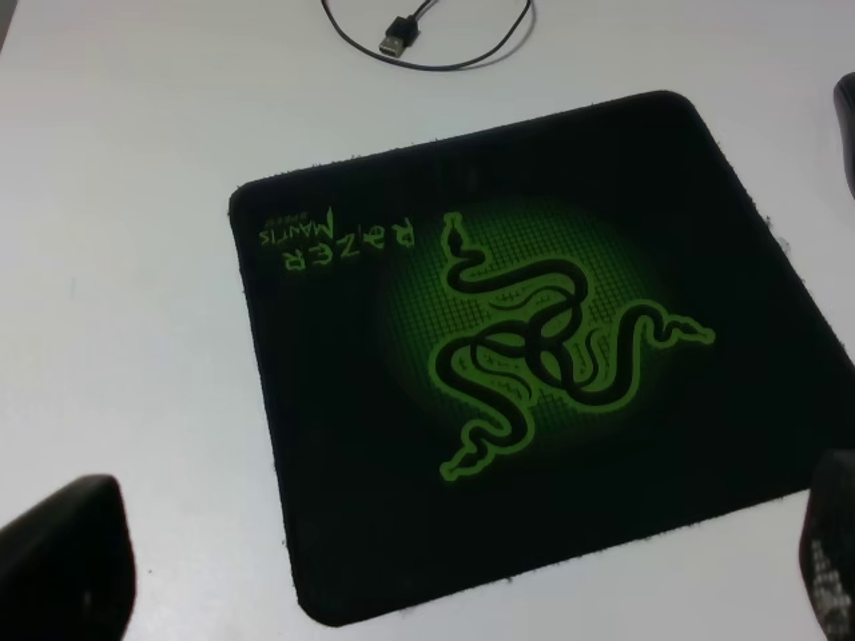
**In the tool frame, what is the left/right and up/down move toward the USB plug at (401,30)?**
left: 0.022 metres; up: 0.046 metres

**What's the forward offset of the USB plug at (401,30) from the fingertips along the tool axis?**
about 0.445 metres

